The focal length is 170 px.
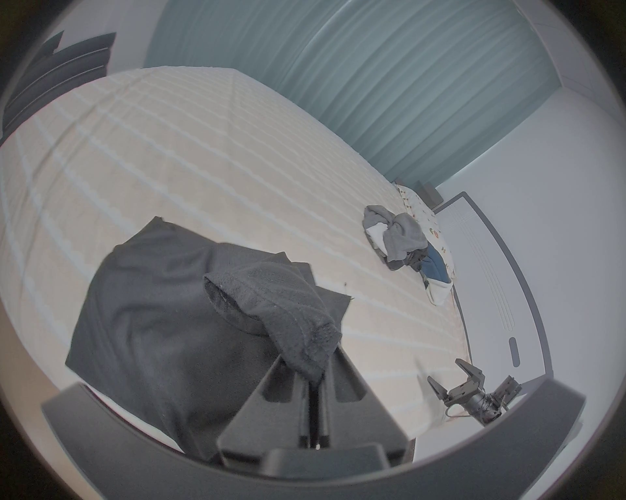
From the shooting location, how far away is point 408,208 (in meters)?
1.04

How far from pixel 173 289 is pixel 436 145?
187.3 cm

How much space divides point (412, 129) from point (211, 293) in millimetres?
1704

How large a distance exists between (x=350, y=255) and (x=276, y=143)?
1.297 ft

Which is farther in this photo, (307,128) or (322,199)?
(307,128)

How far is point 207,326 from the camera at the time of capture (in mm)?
144

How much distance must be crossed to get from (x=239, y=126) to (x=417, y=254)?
0.71 m

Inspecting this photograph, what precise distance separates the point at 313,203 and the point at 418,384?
0.54 meters

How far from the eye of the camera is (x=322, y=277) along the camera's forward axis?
0.31m

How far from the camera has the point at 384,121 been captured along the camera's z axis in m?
1.10

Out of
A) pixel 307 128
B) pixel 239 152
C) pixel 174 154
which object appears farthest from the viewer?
pixel 307 128

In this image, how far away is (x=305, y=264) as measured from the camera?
279mm

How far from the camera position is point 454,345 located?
0.57 meters

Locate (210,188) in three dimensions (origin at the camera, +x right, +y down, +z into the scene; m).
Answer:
(-0.172, -0.105, 0.250)

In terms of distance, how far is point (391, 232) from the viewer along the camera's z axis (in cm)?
44.9

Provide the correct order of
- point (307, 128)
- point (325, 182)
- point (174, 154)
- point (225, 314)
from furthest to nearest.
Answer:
point (307, 128) > point (325, 182) > point (174, 154) > point (225, 314)

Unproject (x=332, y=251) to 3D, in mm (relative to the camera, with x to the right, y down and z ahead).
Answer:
(44, 3, 360)

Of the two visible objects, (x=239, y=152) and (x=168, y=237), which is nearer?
(x=168, y=237)

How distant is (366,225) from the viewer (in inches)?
19.79

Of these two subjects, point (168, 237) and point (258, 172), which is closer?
point (168, 237)

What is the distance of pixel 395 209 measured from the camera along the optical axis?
85.4 centimetres

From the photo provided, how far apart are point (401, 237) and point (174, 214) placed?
507 millimetres

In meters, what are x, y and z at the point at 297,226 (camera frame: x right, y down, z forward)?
(-0.028, -0.047, 0.334)
